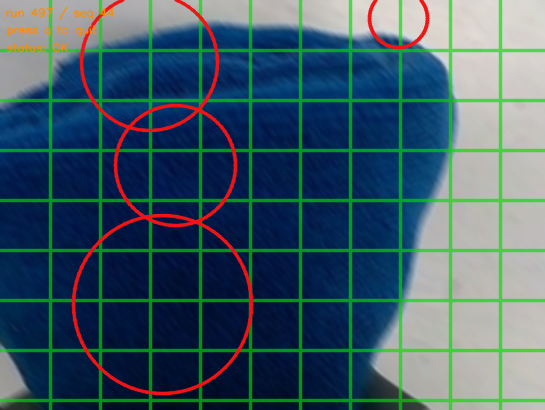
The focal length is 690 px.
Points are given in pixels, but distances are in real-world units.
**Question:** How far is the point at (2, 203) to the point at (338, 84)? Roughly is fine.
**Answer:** 4 cm

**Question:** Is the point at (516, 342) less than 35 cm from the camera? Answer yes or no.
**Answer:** yes

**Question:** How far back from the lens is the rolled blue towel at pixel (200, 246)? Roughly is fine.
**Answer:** 8 cm

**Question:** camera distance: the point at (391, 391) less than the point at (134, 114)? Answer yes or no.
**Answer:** no

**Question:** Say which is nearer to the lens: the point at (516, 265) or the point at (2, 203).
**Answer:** the point at (2, 203)

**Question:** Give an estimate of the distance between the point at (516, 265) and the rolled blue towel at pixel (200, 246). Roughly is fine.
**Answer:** 15 cm

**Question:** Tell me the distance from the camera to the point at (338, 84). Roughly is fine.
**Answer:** 8 cm

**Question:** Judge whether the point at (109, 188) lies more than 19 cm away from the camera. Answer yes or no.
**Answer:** no

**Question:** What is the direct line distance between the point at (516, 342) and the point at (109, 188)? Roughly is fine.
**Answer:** 17 cm

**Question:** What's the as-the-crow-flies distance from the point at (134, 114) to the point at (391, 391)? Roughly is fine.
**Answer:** 6 cm

